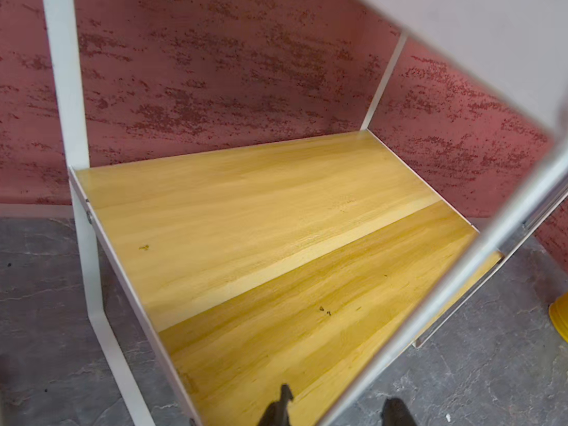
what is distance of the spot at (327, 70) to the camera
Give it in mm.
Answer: Approximately 401 mm.
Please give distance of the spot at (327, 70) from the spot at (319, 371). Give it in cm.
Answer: Approximately 32.1 cm.
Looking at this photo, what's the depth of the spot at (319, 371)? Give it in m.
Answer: Approximately 0.184 m.
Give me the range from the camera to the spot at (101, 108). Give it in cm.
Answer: Approximately 38.1 cm.
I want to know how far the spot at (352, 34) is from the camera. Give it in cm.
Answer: Approximately 37.7 cm.
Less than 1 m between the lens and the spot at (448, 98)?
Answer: Yep.
